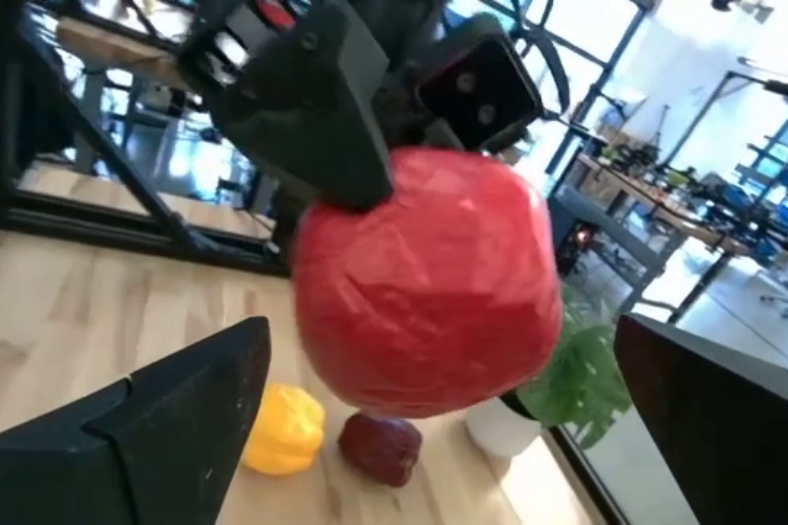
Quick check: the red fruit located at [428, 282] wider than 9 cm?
no
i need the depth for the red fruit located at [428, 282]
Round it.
11 cm or so.
